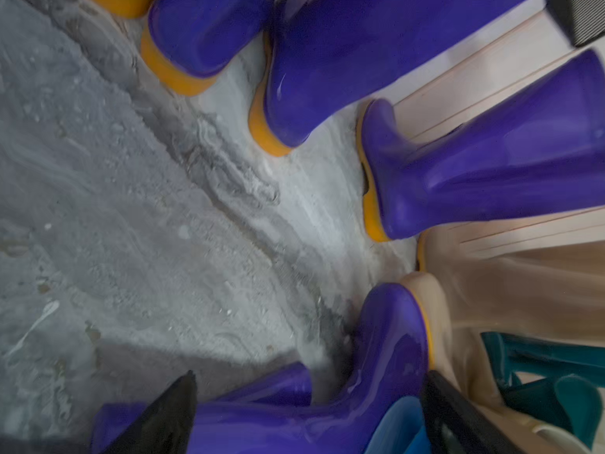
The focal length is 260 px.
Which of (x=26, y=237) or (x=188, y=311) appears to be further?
(x=188, y=311)

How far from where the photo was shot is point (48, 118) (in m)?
0.165

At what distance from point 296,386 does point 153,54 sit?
26.9 cm

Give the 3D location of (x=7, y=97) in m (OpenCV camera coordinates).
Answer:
(-0.168, -0.069, 0.155)

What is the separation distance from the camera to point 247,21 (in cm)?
22.2

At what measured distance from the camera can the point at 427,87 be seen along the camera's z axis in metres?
0.445

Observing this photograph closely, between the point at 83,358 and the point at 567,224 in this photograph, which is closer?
the point at 83,358

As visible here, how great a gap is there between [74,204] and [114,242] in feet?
0.096

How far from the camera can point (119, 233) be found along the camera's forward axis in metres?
0.177

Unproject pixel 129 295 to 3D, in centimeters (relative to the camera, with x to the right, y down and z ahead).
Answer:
(-11.2, 4.2, 17.2)

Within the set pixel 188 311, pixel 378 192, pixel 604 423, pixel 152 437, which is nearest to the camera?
pixel 152 437

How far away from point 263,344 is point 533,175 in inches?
12.23

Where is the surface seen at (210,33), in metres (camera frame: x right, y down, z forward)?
(-0.063, -0.124, 0.185)

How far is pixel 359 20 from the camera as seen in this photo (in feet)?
0.585

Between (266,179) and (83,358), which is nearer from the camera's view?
(83,358)

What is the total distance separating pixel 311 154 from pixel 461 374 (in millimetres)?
395

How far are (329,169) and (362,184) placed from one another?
0.262 ft

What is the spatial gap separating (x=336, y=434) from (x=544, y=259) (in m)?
0.350

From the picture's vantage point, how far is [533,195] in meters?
0.261

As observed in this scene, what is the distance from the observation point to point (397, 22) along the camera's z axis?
163 mm

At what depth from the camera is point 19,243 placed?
0.474 ft

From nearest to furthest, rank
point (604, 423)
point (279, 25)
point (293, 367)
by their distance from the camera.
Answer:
point (293, 367) < point (279, 25) < point (604, 423)

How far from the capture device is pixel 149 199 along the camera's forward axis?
194 mm
